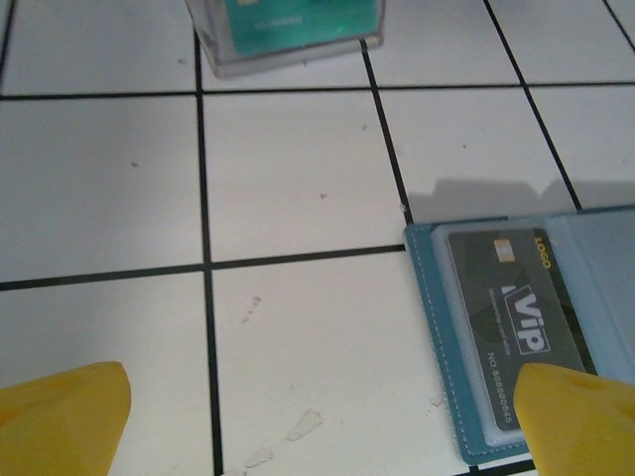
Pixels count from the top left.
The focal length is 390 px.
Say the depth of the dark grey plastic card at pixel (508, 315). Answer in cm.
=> That's 17.4 cm.
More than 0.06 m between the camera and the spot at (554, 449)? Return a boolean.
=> true
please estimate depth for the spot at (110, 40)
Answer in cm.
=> It's roughly 21.9 cm from the lens.
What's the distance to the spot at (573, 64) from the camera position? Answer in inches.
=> I'd estimate 10.2 in.
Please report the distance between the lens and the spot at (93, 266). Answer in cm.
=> About 16.9 cm from the camera.
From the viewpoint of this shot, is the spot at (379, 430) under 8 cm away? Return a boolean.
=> false
